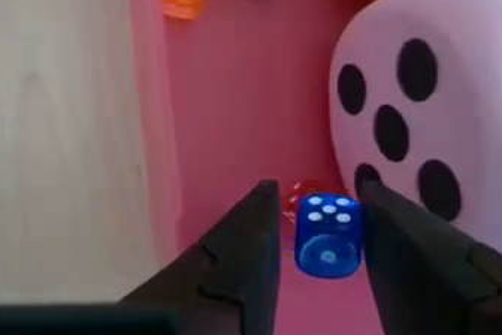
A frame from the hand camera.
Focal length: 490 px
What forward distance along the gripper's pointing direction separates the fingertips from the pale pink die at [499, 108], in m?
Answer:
0.016 m
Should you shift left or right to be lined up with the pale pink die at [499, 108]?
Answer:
right
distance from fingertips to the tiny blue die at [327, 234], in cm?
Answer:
1.0 cm
